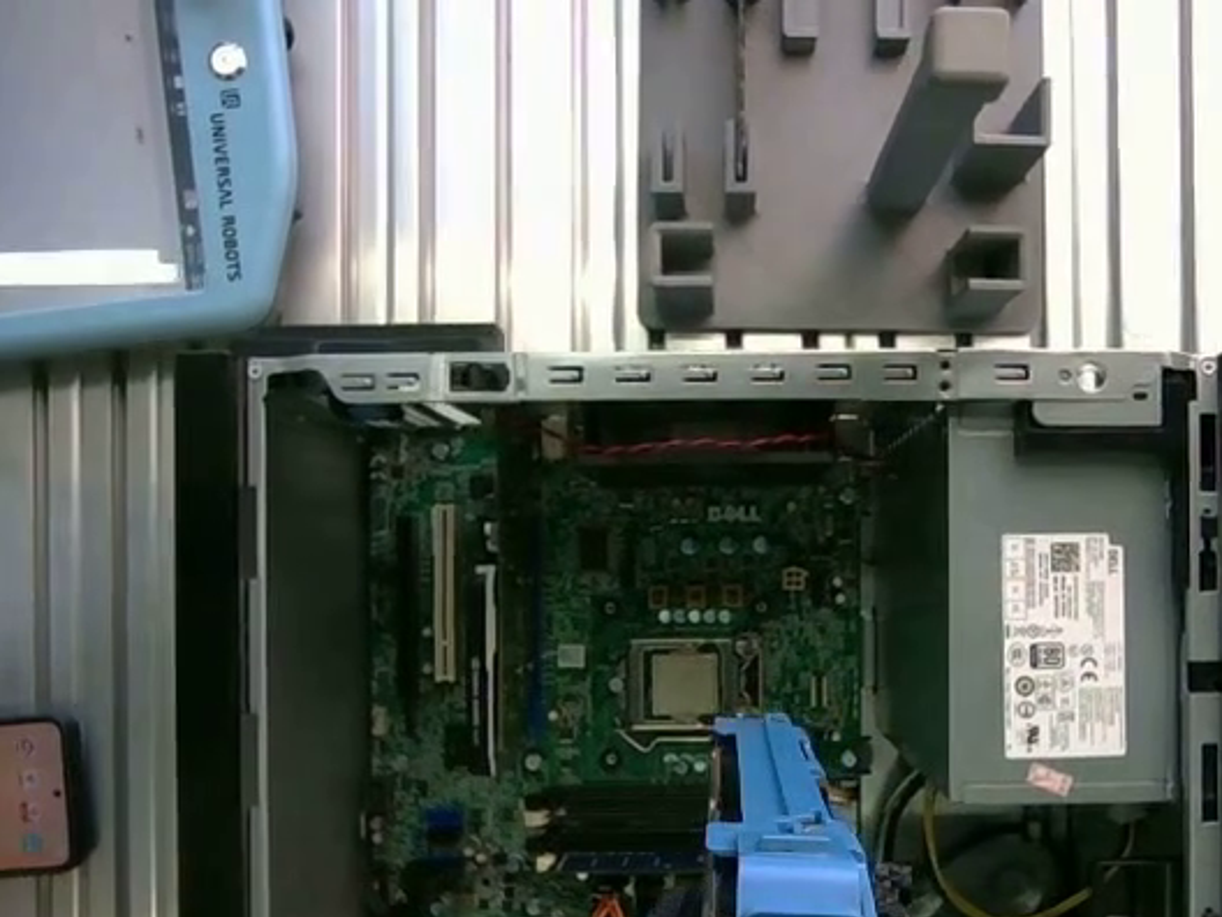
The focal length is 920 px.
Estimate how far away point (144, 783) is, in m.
0.469
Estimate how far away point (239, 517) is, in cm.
30.2
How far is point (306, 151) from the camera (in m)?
0.469
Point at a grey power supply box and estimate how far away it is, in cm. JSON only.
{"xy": [1040, 603], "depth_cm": 31.8}
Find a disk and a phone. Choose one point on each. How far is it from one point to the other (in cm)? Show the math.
Disk: at (785, 860), depth: about 13.6 cm
Phone: at (21, 790), depth: about 45.4 cm
Difference across the image: about 36.9 cm
Depth difference = 45.4 - 13.6 = 31.8 cm
Total distance = sqrt(difference across the image^2 + depth difference^2) = sqrt(36.9^2 + 31.8^2) = 48.7 cm
